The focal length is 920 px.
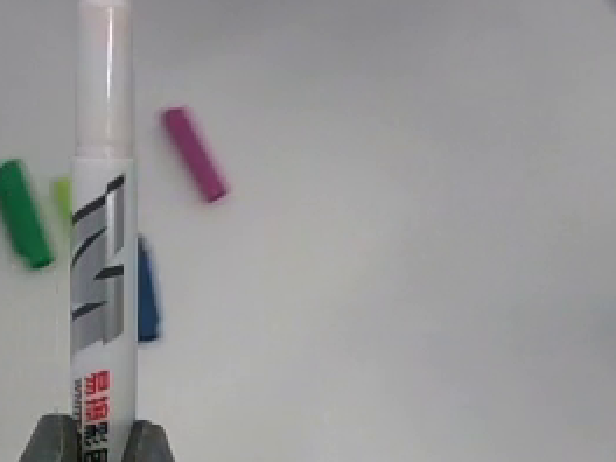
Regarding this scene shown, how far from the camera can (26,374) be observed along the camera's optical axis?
1.019 ft

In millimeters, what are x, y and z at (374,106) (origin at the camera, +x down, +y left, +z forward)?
(-59, -31, 466)

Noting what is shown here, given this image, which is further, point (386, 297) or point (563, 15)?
point (563, 15)

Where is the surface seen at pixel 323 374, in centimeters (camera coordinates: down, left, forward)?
(5.9, -0.6, 38.0)

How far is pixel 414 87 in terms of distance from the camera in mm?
487

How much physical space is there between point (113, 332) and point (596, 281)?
15.96 inches

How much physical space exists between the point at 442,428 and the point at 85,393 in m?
0.290

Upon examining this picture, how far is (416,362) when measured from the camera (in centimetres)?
40.9

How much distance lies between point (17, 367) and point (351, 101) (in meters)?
0.220

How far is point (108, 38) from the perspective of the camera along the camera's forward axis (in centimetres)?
13.0

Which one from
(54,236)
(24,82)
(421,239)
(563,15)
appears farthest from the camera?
(563,15)

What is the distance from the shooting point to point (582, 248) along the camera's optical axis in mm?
503

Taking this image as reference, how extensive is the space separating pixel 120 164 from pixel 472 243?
1.134 feet

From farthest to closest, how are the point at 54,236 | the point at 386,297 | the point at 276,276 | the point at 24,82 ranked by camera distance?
the point at 386,297 → the point at 276,276 → the point at 24,82 → the point at 54,236

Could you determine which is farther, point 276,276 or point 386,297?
point 386,297

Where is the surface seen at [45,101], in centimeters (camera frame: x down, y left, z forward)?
(-5.3, 10.6, 36.5)

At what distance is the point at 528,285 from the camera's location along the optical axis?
1.539 ft

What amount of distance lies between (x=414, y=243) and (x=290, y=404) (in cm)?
11.2

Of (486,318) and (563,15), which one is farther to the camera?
(563,15)

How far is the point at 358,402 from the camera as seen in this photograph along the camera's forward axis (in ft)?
1.260

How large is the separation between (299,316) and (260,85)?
0.113 meters

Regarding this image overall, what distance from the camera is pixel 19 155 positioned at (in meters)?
0.348

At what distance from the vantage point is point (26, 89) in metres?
0.363
